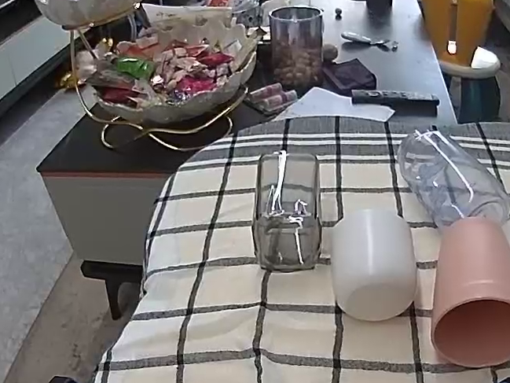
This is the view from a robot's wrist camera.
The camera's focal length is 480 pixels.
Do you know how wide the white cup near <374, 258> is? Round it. 0.06 meters
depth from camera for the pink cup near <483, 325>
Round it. 0.34 meters
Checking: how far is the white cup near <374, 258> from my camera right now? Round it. 0.35 meters
